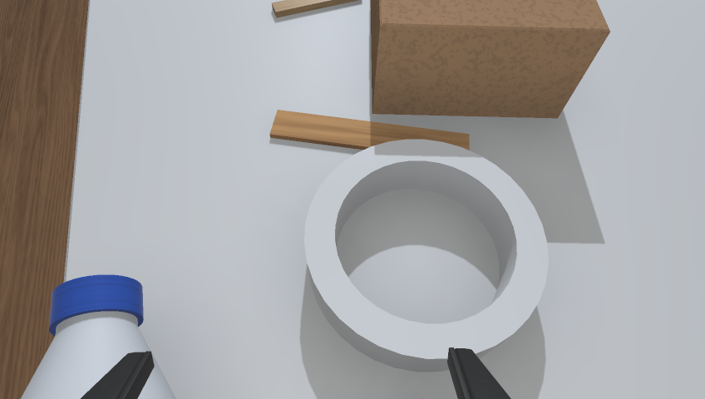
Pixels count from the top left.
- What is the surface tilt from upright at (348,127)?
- ~90 deg
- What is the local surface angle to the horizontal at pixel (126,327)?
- ~65 deg
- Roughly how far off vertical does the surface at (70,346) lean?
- ~67 deg
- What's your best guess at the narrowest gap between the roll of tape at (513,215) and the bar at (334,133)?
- ~0.008 m
